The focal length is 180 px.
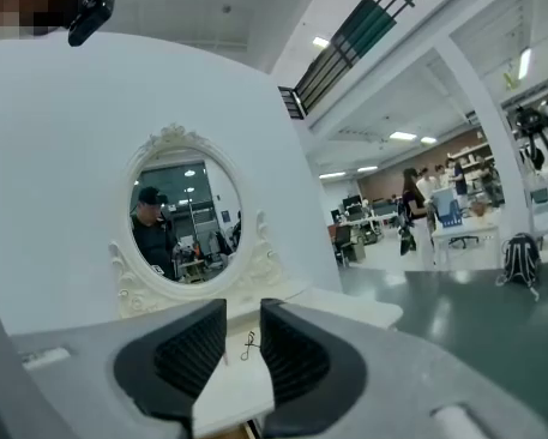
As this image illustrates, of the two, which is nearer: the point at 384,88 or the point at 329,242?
the point at 329,242

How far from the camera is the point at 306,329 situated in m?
0.079

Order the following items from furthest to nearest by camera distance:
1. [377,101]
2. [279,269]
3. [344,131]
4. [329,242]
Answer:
[344,131] > [377,101] > [329,242] > [279,269]

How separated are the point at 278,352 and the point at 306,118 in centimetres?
362.0

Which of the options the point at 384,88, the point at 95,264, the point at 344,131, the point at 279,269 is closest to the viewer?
the point at 95,264

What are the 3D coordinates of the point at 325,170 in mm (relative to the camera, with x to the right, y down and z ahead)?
(1553, -1421, 5265)

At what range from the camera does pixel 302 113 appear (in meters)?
3.203

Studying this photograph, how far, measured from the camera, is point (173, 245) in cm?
63.6

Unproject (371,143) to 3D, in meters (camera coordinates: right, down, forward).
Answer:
(2.442, -1.821, 4.084)

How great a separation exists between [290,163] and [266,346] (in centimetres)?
91.3

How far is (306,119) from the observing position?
3090mm

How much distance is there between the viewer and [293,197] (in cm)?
89.3

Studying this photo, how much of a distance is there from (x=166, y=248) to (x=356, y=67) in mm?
2979

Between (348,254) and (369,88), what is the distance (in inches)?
129.06

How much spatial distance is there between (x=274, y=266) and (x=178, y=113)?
80.7 cm

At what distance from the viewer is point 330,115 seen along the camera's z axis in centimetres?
271.6

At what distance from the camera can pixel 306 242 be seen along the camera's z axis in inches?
34.97

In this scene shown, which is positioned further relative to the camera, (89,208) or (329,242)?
(329,242)

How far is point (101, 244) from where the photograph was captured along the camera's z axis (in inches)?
18.89

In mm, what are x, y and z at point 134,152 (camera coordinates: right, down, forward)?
(-546, -262, 559)

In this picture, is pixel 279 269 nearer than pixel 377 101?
Yes

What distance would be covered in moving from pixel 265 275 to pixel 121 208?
2.076 feet

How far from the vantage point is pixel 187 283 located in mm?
618
